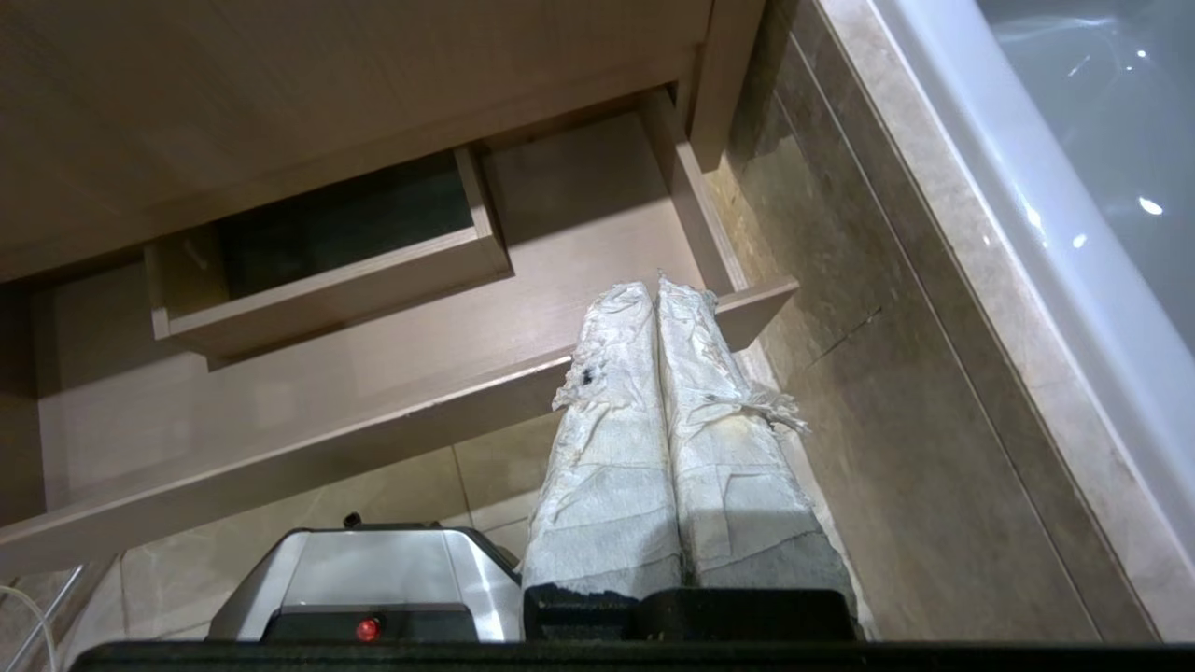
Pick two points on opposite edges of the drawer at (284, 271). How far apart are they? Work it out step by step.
True size ≈ 41.9 cm
Opposite edges: (152, 314), (487, 208)
Size in pixels = √((487 - 152)² + (314 - 208)²) = 351 px
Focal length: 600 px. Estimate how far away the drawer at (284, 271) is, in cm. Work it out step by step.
Depth = focal length · true size / size in pixels = 600 · 41.9 / 351 = 71.6 cm
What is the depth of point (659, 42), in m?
0.625
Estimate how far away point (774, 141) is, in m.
0.735
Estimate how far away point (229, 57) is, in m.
0.476
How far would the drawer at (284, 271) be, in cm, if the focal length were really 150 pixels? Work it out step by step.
Depth = focal length · true size / size in pixels = 150 · 41.9 / 351 = 17.9 cm
